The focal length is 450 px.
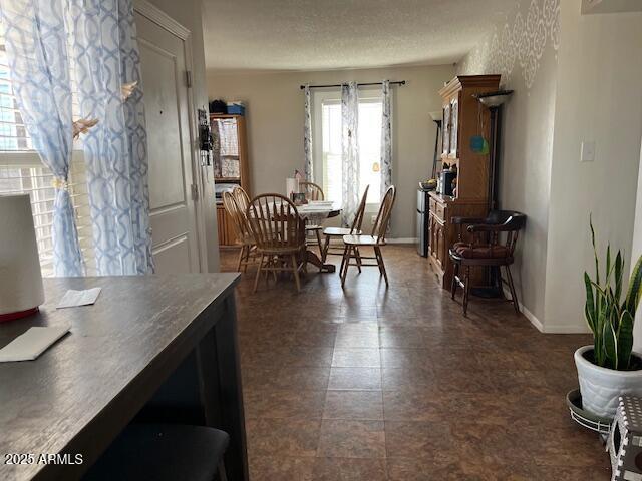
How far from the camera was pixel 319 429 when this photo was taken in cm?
198

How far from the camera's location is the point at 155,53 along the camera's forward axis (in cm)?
250

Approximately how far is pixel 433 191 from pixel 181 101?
3007mm

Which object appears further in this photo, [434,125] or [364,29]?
[434,125]

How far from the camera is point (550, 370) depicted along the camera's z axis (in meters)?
2.48

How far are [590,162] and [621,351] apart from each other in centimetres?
143

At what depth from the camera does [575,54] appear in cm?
271

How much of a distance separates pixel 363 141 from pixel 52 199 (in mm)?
4756

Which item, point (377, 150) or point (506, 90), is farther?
point (377, 150)

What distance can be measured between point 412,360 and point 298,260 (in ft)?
7.28

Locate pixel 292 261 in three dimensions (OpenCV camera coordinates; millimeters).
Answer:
(-270, 194, 4285)

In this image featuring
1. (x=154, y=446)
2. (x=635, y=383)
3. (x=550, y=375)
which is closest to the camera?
(x=154, y=446)

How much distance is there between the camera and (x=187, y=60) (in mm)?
2891

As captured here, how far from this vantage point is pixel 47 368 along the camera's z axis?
0.77 m

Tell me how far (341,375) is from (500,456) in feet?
3.01

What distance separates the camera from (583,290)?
9.77ft

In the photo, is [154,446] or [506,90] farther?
[506,90]

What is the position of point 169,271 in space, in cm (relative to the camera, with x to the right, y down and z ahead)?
(-90, 18, 270)

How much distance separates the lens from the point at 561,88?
9.05 feet

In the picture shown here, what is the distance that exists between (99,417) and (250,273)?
4194 millimetres

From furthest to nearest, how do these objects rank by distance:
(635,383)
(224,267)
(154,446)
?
1. (224,267)
2. (635,383)
3. (154,446)

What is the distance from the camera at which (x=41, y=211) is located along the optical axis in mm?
1783

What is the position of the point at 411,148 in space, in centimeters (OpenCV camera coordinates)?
(121, -123, 607)
